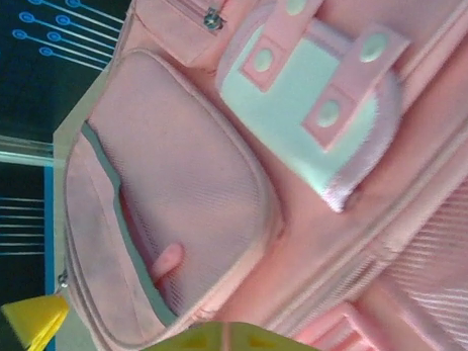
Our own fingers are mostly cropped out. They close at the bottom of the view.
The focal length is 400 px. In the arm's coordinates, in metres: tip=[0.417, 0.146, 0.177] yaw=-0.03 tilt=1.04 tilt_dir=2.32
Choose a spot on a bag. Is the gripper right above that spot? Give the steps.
Bag: at (303, 141)
Going straight down, the gripper lands at: (422, 312)
Offset right in the picture ≈ -0.042 m
Offset up in the picture ≈ 0.080 m
Picture right, in the arm's axes = (cos(yaw), sin(yaw)) = (cos(-0.03), sin(-0.03)) = (1.000, -0.030)
Picture up, in the arm's axes = (-sin(yaw), cos(yaw)) = (0.030, 1.000)
Move = offset right · picture right + offset up · picture up = -0.042 · (1.000, -0.030) + 0.080 · (0.030, 1.000) = (-0.040, 0.081) m
New position = tip + move = (0.417, 0.146) + (-0.040, 0.081) = (0.377, 0.227) m
Length of the move = √((-0.040)² + 0.081²) = 0.090 m
Lined up (within 0.02 m)? 0.090 ≥ 0.02, so no
